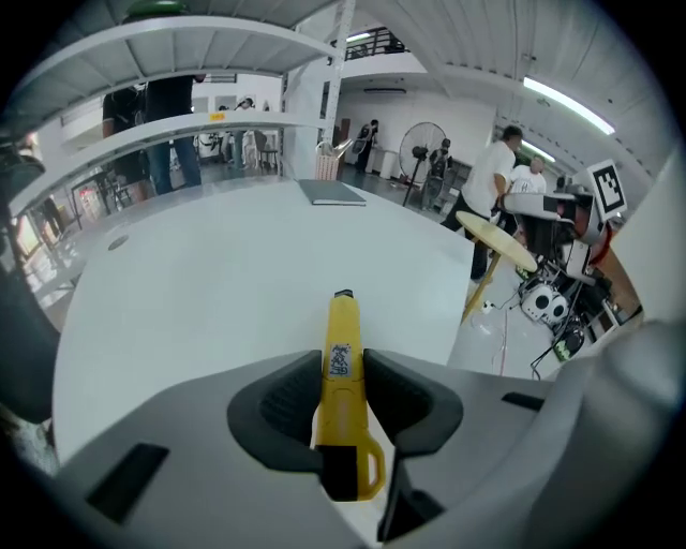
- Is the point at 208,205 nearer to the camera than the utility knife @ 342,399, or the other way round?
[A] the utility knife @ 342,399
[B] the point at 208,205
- A
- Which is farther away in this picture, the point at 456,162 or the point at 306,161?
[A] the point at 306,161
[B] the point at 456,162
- B
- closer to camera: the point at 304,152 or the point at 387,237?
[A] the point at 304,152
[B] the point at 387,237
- B
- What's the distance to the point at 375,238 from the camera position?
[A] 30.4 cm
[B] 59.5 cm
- A
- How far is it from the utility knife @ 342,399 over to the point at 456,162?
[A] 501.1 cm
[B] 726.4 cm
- A
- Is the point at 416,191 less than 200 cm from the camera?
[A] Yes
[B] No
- B
